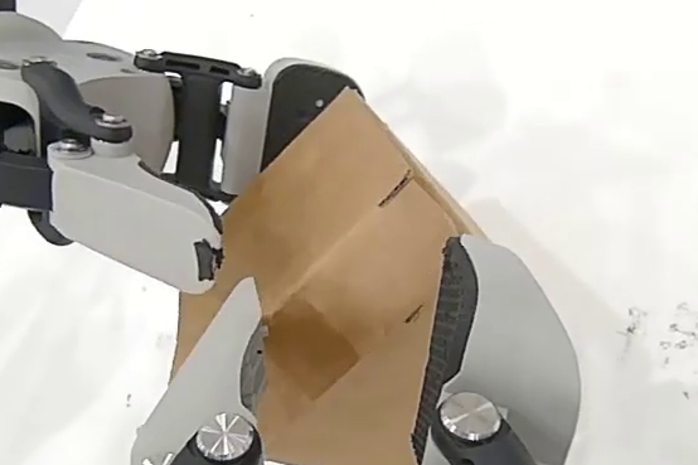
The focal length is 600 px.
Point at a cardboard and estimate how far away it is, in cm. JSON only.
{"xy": [353, 266], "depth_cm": 15.2}
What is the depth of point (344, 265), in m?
0.152
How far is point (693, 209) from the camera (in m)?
0.190
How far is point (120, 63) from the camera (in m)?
0.193
